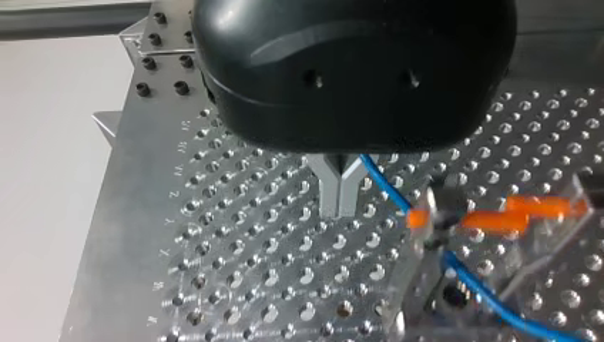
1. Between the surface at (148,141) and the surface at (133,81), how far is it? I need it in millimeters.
66
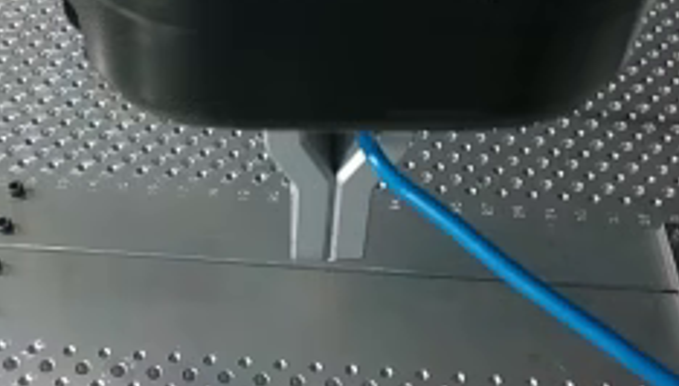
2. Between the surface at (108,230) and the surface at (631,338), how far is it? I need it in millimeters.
317
